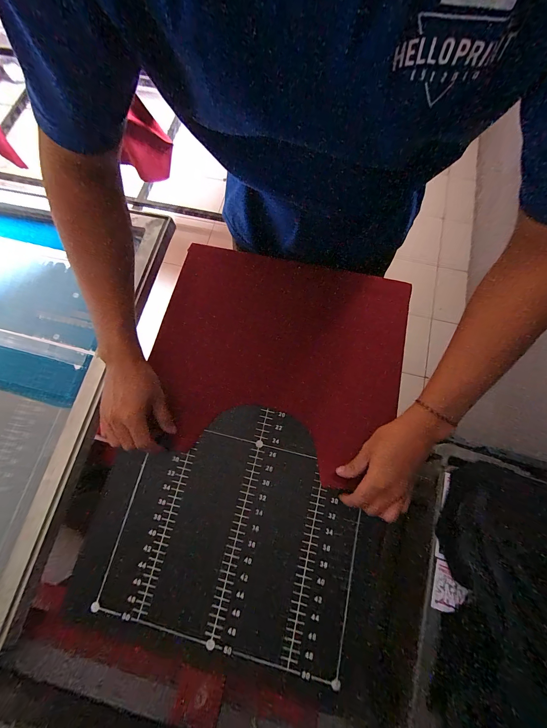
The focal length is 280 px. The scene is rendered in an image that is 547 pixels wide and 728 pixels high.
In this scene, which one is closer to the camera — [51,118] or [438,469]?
[51,118]

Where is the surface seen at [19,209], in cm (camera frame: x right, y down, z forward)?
(-54.8, -33.3, 59.5)

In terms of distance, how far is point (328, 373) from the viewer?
17.45 inches

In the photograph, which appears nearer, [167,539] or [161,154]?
[167,539]

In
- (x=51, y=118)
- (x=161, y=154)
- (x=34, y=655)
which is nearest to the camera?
(x=51, y=118)

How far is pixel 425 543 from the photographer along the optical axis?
42.1cm

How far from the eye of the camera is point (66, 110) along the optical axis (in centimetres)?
25.9

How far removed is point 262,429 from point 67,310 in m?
0.40

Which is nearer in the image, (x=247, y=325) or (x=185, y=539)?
(x=185, y=539)

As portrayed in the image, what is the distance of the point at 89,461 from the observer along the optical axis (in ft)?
1.32

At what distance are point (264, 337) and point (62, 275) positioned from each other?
391 mm

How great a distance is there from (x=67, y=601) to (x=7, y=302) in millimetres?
494

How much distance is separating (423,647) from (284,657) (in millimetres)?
190

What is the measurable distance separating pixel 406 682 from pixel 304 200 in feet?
2.21

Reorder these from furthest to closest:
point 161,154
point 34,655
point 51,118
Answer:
1. point 161,154
2. point 34,655
3. point 51,118

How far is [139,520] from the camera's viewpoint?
1.281ft

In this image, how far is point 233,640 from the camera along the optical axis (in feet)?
1.15

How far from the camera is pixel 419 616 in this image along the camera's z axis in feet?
1.27

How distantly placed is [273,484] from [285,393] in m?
0.14

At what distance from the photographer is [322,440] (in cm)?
41.0

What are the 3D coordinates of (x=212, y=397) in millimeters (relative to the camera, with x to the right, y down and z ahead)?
(-99, 54, 444)

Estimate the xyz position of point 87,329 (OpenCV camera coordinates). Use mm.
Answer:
(-318, -60, 473)

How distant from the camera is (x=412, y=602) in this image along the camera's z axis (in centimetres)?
40.4
